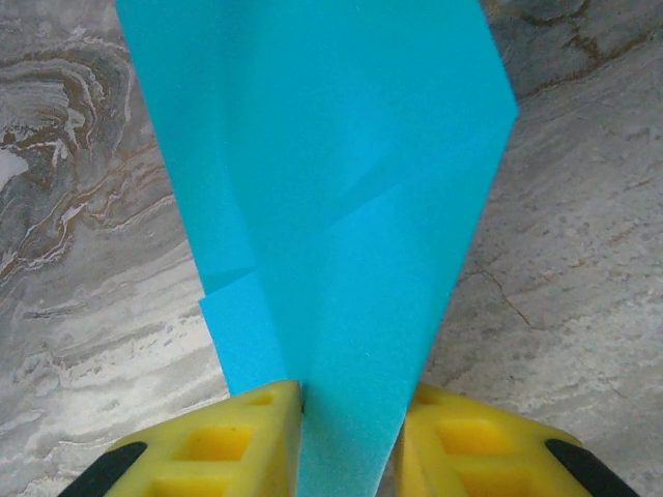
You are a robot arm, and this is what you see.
planar fingertip move to the thin cyan-blue paper sheet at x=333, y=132 ... Left 0.3 cm / up 5.4 cm.
approach-axis distance from the fingertips to the thin cyan-blue paper sheet ... 3.7 cm.
